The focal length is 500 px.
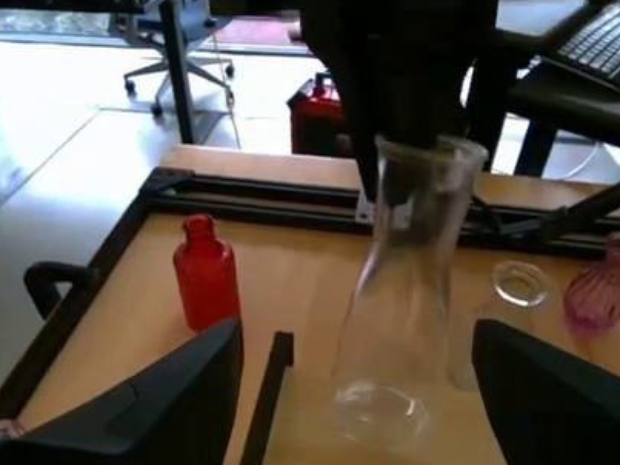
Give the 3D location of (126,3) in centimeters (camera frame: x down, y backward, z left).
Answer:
(-78.1, -172.5, 62.7)

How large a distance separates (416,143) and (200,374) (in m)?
0.155

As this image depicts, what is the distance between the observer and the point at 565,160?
2234mm

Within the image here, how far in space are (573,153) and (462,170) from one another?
239.0 centimetres

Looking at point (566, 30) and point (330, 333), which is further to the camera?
point (566, 30)

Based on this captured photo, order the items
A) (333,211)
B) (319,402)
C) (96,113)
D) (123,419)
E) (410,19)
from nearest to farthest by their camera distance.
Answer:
(123,419) < (410,19) < (319,402) < (333,211) < (96,113)

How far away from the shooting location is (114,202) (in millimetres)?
2084

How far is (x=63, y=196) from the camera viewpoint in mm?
2120

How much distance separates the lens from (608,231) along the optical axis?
64.0cm

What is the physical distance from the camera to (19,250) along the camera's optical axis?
1.845m

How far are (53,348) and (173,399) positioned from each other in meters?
0.500

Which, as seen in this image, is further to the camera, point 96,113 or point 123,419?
point 96,113

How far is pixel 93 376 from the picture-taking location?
1.569ft

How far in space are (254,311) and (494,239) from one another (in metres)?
0.310

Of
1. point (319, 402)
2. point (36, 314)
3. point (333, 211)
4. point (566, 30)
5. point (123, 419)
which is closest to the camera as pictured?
point (123, 419)

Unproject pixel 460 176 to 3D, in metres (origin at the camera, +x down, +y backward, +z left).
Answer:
(-0.024, -0.212, -0.064)

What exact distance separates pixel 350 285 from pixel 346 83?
1.275 feet

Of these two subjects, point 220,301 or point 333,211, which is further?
point 333,211

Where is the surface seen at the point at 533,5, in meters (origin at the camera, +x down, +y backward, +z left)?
(-0.428, -0.950, -0.421)

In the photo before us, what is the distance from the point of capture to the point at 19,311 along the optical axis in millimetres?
1615

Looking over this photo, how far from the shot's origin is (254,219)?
2.189 feet

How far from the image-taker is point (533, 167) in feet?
4.483

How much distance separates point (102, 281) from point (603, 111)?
77.4 centimetres
